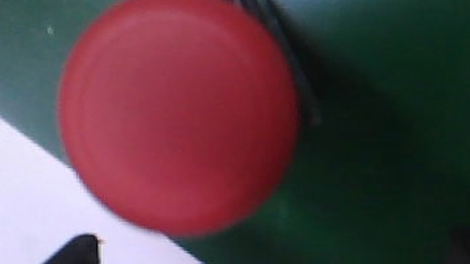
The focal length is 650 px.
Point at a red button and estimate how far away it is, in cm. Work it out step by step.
Location: (178, 114)
Edge pixels: (92, 24), (266, 198)
Size in pixels = √((266 - 92)² + (198 - 24)²) = 246 px
True size ≈ 3.9 cm
Distance = focal length × true size / size in pixels = 650 × 3.9 / 246 = 10.3 cm
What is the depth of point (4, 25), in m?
0.179
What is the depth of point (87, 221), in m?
0.262
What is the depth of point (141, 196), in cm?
10.2
